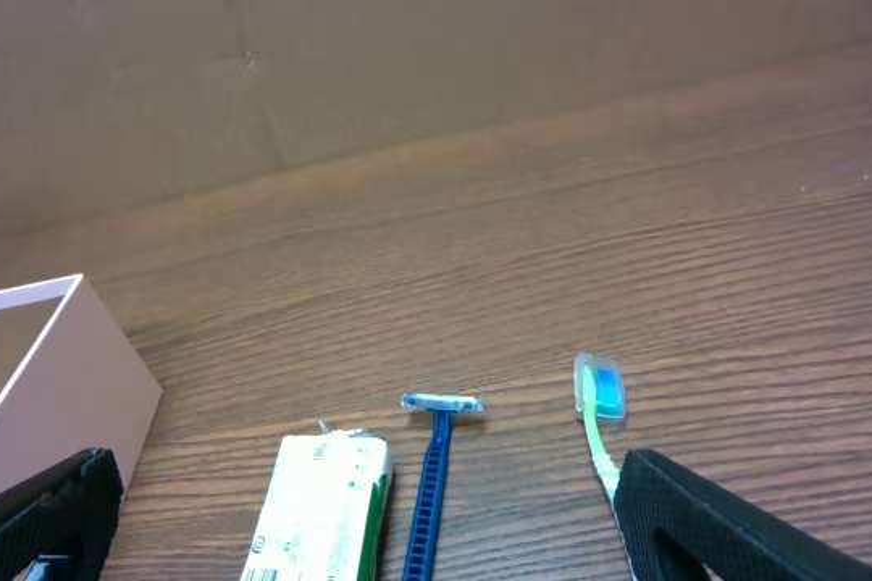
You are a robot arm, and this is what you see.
### does the tool need to go right to center on the blue razor at [433, 468]
yes

### If I wanted my jaws lined up with the green toothbrush at [596, 410], how far would I slide sideways? Tell me briefly.
12.0 centimeters to the right, roughly.

### How much approach distance remains between the fingertips and the green toothbrush at [596, 410]? Tell me briefly.
About 14.6 centimeters.

